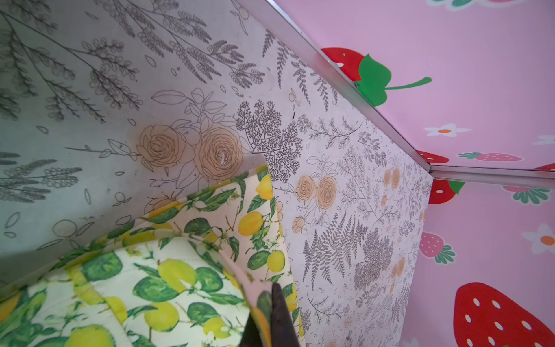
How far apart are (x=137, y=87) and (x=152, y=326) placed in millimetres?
142

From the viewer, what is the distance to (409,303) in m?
0.55

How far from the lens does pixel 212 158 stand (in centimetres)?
14.2

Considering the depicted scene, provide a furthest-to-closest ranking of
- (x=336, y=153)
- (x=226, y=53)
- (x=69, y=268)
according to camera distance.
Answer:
(x=336, y=153), (x=226, y=53), (x=69, y=268)

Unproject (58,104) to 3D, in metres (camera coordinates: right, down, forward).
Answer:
(-0.101, -0.034, 0.092)

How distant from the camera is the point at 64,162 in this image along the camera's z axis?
96 millimetres

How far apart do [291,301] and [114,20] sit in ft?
0.82

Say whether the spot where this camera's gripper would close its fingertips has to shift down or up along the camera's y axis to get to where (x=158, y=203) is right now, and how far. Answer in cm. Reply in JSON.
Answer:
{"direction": "up", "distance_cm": 3.6}

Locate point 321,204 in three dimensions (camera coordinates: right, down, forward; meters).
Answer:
(0.059, 0.028, 0.229)

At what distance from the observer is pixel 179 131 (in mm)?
126

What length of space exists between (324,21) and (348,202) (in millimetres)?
196

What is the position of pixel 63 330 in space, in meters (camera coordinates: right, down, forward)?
(-0.110, 0.075, 0.102)

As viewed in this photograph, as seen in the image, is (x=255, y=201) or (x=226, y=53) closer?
(x=226, y=53)

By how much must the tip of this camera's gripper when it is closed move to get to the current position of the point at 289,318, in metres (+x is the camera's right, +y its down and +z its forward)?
(0.007, -0.003, -0.025)

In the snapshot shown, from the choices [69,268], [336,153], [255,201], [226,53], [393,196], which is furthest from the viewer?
[393,196]

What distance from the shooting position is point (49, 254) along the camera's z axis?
0.10 m

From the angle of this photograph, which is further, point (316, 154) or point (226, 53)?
point (316, 154)

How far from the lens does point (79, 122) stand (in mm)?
97

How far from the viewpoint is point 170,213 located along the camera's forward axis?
0.420 ft

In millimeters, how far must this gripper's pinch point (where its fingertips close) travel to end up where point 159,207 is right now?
85

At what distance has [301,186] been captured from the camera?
0.20m

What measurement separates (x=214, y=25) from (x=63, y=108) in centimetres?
9.8

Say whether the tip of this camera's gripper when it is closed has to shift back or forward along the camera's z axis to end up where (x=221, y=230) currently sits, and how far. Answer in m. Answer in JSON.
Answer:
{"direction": "forward", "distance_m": 0.055}

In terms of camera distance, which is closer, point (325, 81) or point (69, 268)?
point (69, 268)

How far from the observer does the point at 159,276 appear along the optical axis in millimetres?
124

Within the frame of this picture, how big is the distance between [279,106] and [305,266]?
0.545ft

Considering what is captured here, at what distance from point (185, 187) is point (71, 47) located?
8.4 centimetres
